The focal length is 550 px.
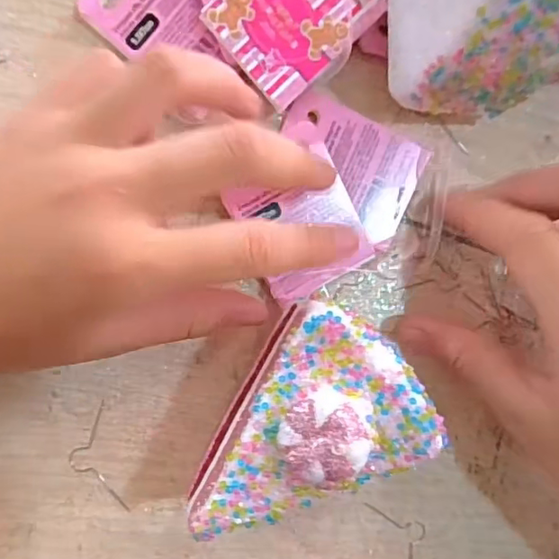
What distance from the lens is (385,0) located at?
0.743ft

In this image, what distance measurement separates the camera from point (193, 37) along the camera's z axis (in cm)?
21.6

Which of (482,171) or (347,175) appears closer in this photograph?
(347,175)

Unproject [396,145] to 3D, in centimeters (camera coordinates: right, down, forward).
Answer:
(4.6, -5.2, 23.3)

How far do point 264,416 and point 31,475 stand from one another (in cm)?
10.0

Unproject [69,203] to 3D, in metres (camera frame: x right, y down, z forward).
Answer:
(-0.058, -0.020, 0.149)

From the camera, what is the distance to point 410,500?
234 mm

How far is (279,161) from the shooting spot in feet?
0.573

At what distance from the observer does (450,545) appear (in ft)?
0.774

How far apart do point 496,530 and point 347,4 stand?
0.741ft

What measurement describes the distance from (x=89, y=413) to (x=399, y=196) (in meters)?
0.151

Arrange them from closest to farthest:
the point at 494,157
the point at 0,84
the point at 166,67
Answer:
the point at 166,67 < the point at 0,84 < the point at 494,157

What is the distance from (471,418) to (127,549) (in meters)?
0.156

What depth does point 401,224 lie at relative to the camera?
236mm

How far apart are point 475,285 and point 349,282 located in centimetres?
5.7

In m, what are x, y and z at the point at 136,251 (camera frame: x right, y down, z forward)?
(-0.040, -0.007, 0.150)

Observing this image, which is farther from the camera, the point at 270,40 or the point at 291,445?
the point at 270,40

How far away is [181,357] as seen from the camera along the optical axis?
0.691 ft

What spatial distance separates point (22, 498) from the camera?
0.639 feet

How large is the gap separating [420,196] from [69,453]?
0.176 metres

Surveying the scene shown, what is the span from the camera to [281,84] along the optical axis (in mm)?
216

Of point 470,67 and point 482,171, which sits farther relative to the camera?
point 482,171

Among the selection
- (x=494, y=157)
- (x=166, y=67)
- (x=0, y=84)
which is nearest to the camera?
(x=166, y=67)
